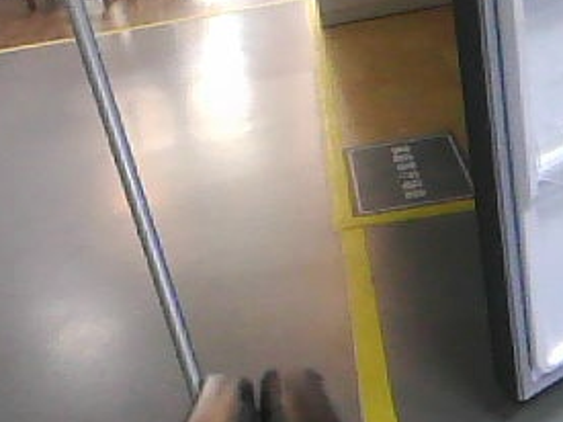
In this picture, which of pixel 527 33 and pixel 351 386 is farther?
pixel 351 386

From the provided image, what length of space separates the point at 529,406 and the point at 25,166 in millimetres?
1955

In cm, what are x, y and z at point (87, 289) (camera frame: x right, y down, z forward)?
(-42.9, 17.4, 222.7)

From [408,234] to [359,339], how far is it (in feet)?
1.333

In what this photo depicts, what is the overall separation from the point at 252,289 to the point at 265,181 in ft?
1.902

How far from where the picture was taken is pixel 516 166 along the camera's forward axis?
1351 mm

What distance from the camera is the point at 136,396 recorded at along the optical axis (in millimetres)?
1802

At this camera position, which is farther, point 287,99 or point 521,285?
point 287,99

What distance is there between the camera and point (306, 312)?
1961mm

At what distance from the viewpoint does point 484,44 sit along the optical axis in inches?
50.66

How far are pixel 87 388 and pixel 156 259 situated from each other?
66.2cm

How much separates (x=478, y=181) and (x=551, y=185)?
9.9 cm

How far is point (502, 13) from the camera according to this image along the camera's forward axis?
4.152 ft

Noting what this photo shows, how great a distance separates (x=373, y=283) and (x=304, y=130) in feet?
3.251

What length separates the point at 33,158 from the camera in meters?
3.149

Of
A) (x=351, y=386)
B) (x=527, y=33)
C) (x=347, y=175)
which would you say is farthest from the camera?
(x=347, y=175)

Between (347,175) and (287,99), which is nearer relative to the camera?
(347,175)

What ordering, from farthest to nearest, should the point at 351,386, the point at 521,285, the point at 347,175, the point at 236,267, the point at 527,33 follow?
the point at 347,175 > the point at 236,267 > the point at 351,386 > the point at 521,285 > the point at 527,33

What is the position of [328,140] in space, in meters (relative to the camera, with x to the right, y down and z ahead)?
(0.129, -0.195, 2.792)

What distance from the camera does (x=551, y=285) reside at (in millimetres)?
1475

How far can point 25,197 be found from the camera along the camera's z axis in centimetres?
285.0

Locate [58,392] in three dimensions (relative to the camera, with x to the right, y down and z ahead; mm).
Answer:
(-411, 334, 1866)

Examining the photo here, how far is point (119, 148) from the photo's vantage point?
4.036 feet
